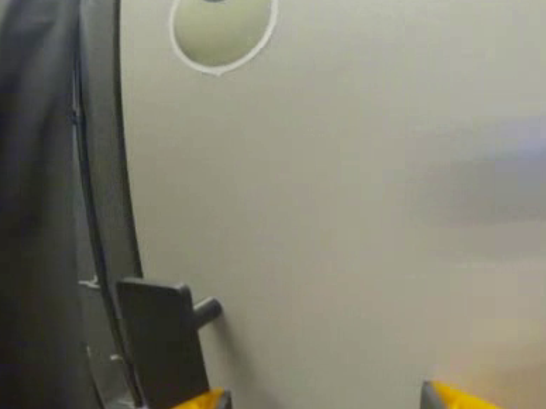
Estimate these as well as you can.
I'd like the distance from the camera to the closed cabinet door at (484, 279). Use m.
I'd estimate 0.142 meters.

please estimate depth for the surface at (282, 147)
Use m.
Roughly 0.170 meters.

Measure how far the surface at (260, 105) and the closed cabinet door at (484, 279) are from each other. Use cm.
10.9 centimeters

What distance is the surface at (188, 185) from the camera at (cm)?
19.2 centimeters or so.

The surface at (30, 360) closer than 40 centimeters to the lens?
no

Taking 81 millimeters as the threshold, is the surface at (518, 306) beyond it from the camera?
yes

